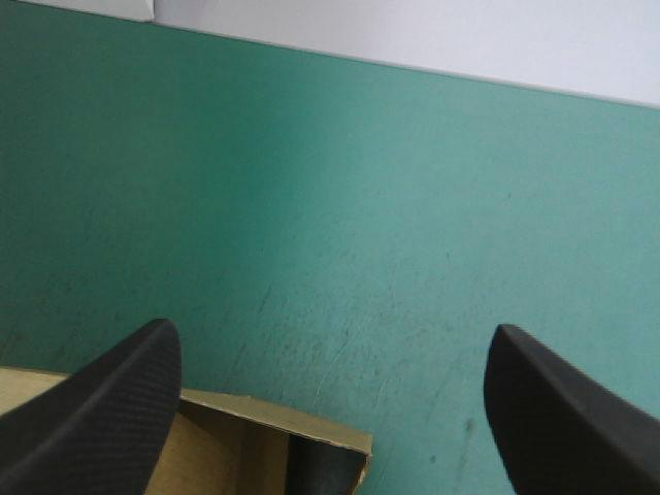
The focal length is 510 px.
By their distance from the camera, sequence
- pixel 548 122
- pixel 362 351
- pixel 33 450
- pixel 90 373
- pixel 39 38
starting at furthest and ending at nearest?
pixel 39 38, pixel 548 122, pixel 362 351, pixel 90 373, pixel 33 450

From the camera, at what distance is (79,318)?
0.459 m

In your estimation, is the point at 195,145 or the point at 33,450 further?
the point at 195,145

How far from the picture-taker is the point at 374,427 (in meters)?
0.405

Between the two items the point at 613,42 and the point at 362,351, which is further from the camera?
the point at 613,42

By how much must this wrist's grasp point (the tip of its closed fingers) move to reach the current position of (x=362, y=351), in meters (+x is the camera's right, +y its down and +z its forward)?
(0.027, 0.076, 0.308)

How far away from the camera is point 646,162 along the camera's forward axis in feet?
1.626

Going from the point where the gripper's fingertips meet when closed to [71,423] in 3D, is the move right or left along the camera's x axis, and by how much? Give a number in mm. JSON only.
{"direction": "left", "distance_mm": 39}

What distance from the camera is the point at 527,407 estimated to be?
0.100m

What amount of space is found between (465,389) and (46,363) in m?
0.355

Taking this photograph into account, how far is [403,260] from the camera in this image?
0.464 meters

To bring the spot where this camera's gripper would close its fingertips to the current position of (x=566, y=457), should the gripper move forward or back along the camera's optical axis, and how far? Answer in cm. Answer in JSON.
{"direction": "back", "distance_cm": 3.6}

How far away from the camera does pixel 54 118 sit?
55.8 cm

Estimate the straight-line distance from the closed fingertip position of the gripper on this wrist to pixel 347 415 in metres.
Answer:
0.312

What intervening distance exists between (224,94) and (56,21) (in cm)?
24.7

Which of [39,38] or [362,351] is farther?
[39,38]

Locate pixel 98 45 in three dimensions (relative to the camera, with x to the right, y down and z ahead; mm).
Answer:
(-269, -207, 600)

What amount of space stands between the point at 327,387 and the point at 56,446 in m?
0.367

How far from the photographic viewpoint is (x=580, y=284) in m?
0.446

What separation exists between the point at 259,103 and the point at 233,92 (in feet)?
0.110

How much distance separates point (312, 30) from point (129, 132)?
0.233 meters

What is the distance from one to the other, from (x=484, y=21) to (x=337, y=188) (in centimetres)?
24.2

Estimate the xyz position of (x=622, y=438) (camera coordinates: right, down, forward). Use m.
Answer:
(0.043, 0.031, 0.075)

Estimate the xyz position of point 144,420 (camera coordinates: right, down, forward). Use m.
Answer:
(-0.036, 0.039, 0.102)

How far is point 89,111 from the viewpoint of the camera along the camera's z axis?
1.834ft

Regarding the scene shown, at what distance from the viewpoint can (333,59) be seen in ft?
1.877

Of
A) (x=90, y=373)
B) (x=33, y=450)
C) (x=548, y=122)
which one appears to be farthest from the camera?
(x=548, y=122)
